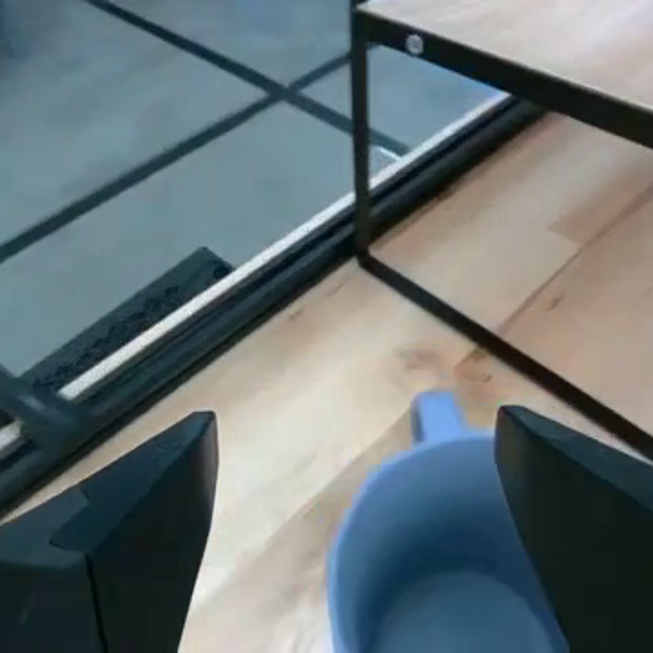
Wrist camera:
Operator: Distance and direction, both horizontal and vertical, from the gripper's aim to the dusty blue mug? Round it.
Robot: right by 2 inches; down by 4 inches
Operator: How far is it, along the gripper's heading, from the fingertips to the dusty blue mug? Round it.
Robot: 3 inches
